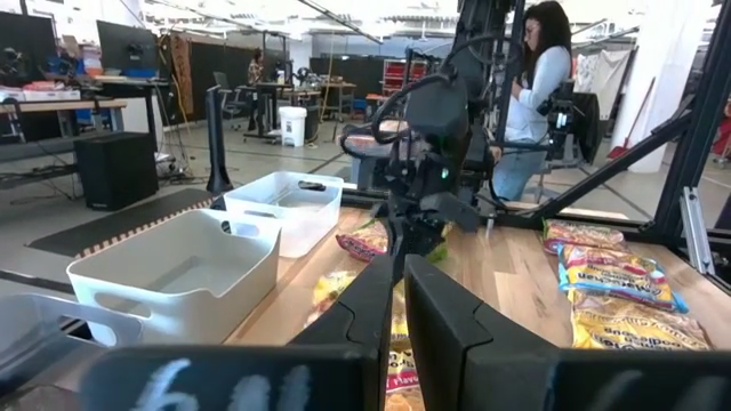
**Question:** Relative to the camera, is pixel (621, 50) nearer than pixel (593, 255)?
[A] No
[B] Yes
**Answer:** A

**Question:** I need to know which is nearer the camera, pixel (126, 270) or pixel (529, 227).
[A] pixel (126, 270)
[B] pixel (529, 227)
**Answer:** A

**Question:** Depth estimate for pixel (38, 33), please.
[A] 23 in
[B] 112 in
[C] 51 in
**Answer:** B

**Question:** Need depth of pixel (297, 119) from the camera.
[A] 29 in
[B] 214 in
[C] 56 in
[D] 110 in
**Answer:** B

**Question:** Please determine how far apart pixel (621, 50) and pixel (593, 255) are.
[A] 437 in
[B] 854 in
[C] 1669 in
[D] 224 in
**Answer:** D

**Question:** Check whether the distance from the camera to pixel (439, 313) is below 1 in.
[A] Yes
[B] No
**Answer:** B

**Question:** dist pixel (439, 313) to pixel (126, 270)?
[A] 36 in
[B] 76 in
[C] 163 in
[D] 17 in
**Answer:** D

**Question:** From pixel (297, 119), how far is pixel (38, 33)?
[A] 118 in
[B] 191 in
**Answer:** A

